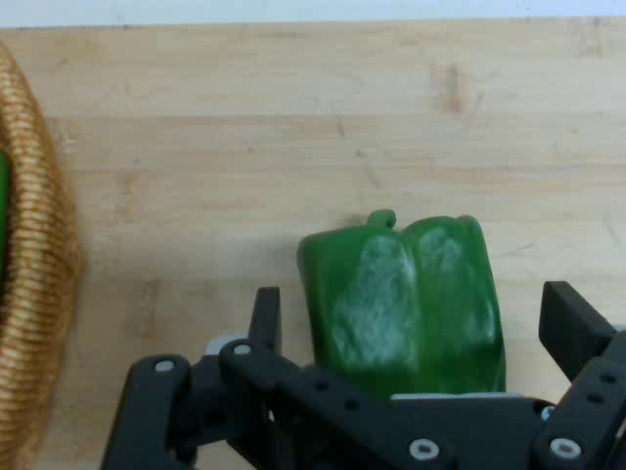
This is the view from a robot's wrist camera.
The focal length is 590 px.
### Give the depth of the point at (x=345, y=137) relative to the camera. Round it. Tell me briefly.
Looks like 10 inches.

### How far is the green pepper at (x=406, y=305) from me, looking through this camera? Round it. Tell me briefly.
7 inches or so.

### Between the point at (x=387, y=281) and the point at (x=408, y=432), how far is it? Round it. Answer in a sentence.
The distance is about 3 inches.

### What's the z-distance of the point at (x=334, y=105) from the camera? Round it. Tell me briefly.
About 10 inches from the camera.

### Does the point at (x=526, y=118) lie beyond 7 inches of the camera? Write 1 for yes and 0 for no.
1

### The point at (x=103, y=403) is it farther from camera than the point at (x=387, y=281)? Write 1 for yes and 0 for no.
1

### Range to the point at (x=412, y=203)? Round it. Tell me briefly.
Approximately 10 inches.

